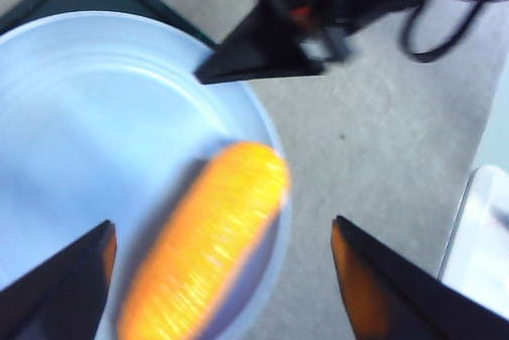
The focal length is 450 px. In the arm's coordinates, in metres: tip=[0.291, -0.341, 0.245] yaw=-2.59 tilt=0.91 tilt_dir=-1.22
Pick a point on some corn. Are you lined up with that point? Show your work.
Corn: at (207, 271)
Where the gripper would land, going straight down: (161, 309)
Gap right in the picture ≈ 0.025 m
Gap up in the picture ≈ 0.021 m
Picture right, in the arm's axes = (cos(yaw), sin(yaw)) = (cos(-2.59), sin(-2.59)) = (-0.852, -0.524)
Picture up, in the arm's axes = (-sin(yaw), cos(yaw)) = (0.524, -0.852)
Move = gap right × picture right + gap up × picture up = 0.025 × (-0.852, -0.524) + 0.021 × (0.524, -0.852) = (-0.010, -0.031) m
New position = tip + move = (0.291, -0.341) + (-0.010, -0.031) = (0.281, -0.372) m
Distance to move = √((-0.010)² + (-0.031)²) = 0.033 m
Lined up (within 0.02 m)? 0.033 ≥ 0.02, so no
